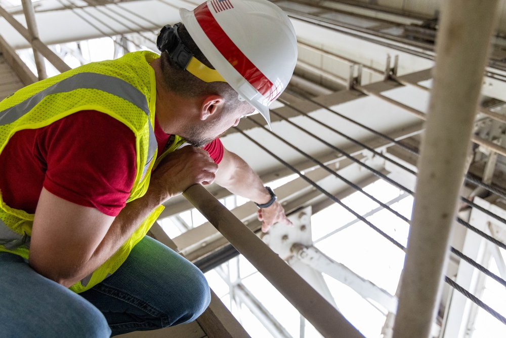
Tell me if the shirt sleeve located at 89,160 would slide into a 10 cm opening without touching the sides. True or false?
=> false
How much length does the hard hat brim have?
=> around 30 cm
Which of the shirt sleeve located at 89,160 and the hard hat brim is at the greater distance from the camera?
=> the hard hat brim
